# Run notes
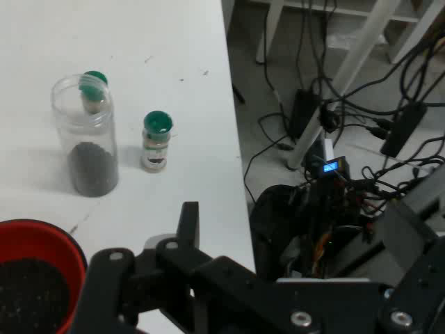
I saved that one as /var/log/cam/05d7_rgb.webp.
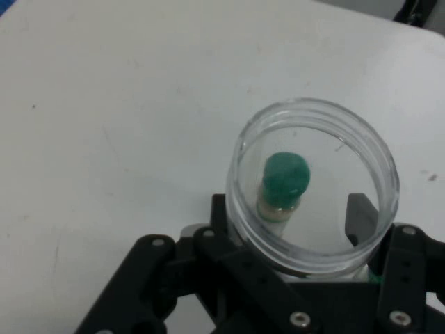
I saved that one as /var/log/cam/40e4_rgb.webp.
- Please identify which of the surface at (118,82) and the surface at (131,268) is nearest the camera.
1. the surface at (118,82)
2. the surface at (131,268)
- 2
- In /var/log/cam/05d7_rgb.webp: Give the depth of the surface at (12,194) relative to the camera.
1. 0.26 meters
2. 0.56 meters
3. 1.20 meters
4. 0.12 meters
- 2
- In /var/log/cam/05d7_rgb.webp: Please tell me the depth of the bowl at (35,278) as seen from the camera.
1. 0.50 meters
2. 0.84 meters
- 1
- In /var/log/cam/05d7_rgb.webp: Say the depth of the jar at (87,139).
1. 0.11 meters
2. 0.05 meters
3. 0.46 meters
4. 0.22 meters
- 3
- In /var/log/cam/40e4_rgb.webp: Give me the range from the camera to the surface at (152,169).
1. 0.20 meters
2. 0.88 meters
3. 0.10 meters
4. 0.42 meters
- 4
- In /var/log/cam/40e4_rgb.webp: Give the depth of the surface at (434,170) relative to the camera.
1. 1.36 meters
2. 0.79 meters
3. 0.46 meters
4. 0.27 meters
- 3
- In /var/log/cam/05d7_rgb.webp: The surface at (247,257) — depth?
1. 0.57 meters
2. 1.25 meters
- 1
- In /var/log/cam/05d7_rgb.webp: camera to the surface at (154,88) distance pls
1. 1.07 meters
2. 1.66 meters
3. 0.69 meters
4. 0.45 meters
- 3
